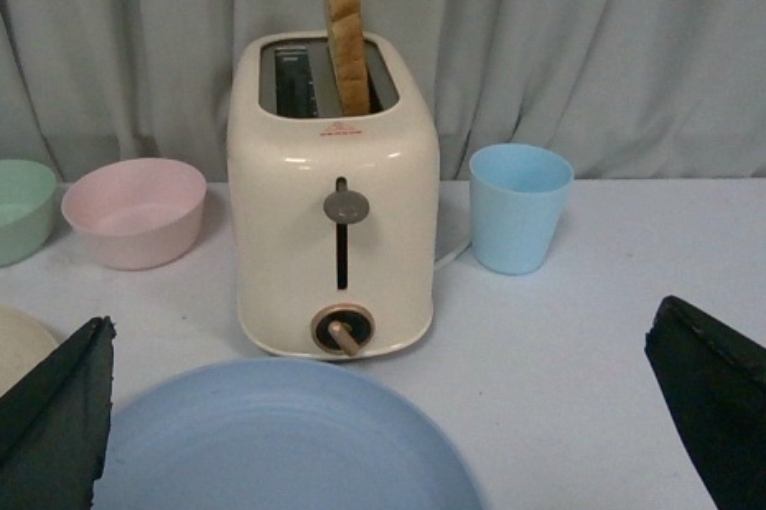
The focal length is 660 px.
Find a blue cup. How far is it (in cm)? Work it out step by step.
Pixel: (508, 231)
Edge pixels: (521, 143), (521, 273)
Size in the image = 273 - 143 = 130 px
Actual size ≈ 10.3 cm
Distance from the camera = focal length × actual size / size in the image = 660 × 10.3 / 130 = 52.3 cm
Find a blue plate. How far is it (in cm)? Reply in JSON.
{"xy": [259, 458], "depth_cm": 36.9}
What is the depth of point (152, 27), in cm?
53.8
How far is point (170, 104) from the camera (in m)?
0.584
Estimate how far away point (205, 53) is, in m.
0.554
